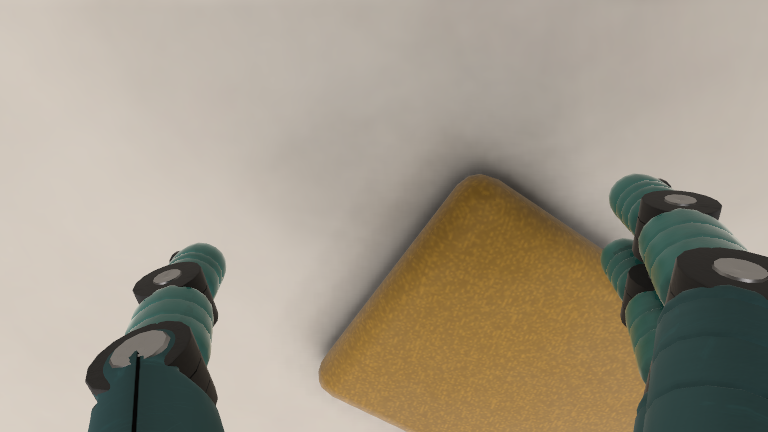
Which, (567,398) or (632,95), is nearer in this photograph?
(632,95)

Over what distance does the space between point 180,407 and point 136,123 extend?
0.18m

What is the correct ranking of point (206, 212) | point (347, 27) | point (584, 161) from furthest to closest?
point (206, 212), point (584, 161), point (347, 27)

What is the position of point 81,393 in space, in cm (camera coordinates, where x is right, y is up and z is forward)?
(-22.7, -13.3, 27.4)

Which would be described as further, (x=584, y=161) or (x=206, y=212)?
(x=206, y=212)

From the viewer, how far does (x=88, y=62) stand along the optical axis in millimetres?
178

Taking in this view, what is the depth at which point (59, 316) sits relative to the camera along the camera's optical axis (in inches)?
9.62

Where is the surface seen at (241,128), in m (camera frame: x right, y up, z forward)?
(-0.074, 0.045, 0.189)

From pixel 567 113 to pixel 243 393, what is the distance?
278 millimetres

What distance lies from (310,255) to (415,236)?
6.3 centimetres

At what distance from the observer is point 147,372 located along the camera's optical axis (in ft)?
0.23

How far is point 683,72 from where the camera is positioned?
0.17 m

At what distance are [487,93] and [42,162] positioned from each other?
240 mm

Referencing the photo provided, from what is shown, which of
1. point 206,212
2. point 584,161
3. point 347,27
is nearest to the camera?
point 347,27

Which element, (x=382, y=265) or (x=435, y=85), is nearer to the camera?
(x=435, y=85)

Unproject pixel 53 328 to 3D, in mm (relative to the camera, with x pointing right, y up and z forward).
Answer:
(-225, -77, 249)

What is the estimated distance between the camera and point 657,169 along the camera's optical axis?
189mm

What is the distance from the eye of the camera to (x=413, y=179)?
19.6cm

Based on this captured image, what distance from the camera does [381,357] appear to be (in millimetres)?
209

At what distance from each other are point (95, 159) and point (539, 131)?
235 mm

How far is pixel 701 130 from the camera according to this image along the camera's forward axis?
0.592ft

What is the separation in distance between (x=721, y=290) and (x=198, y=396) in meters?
0.09

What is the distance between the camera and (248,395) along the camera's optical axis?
0.27 meters
